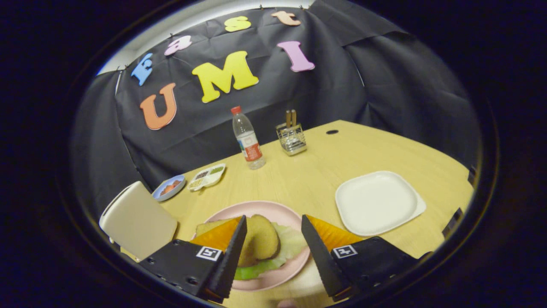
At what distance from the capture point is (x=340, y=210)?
19.1 cm

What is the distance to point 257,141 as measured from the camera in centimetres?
45.1

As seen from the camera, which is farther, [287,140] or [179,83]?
[179,83]

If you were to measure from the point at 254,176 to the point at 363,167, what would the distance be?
0.32 metres

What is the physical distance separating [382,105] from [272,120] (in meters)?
0.76

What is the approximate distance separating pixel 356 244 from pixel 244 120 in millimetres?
438

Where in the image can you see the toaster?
(136, 220)

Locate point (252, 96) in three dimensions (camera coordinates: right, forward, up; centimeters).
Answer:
(-14.6, 73.3, 40.2)

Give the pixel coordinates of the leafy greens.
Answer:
(290, 246)

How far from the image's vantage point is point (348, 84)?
72.6 cm

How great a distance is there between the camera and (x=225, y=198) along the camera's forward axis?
35.0 cm

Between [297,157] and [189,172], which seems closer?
[297,157]

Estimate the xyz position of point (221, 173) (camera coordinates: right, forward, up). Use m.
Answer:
(-0.213, 0.486, -0.072)

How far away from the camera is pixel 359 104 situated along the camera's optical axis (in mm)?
783

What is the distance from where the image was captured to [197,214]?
0.30 metres

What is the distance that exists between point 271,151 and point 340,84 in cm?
71.8

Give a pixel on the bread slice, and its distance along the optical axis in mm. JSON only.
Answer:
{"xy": [260, 241], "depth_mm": 142}

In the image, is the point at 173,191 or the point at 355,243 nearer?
the point at 355,243

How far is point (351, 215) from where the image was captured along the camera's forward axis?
0.582ft

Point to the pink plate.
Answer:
(295, 265)

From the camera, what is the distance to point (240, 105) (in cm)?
73.6

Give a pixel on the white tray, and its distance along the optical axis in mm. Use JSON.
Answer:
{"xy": [376, 203], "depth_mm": 175}
